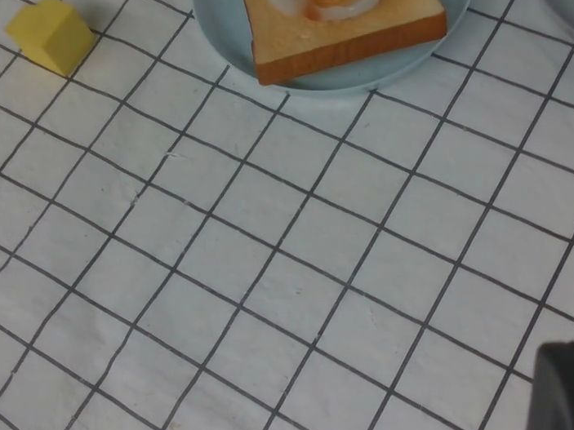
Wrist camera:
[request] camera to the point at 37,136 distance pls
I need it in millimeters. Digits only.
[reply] 502
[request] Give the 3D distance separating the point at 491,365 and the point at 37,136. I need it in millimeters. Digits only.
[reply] 327
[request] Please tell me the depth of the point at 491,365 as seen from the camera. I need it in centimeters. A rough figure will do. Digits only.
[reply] 39
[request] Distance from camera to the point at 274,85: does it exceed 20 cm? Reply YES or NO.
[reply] YES
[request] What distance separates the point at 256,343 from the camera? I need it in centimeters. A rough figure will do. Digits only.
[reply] 42
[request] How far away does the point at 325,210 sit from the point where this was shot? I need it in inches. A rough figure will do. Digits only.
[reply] 17
